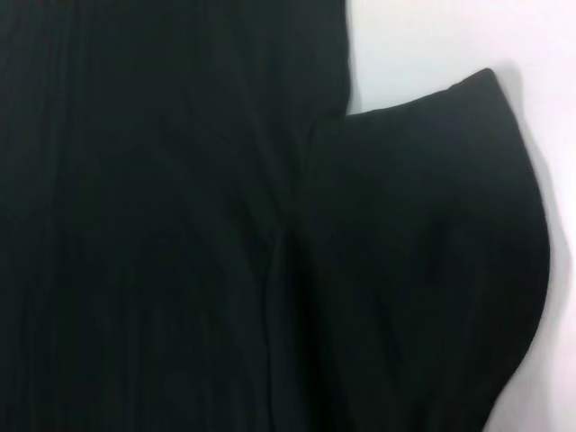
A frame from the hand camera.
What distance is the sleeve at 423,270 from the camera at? About 23.3 cm
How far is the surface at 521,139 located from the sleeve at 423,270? About 6.7 cm
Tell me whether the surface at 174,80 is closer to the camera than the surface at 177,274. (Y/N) N
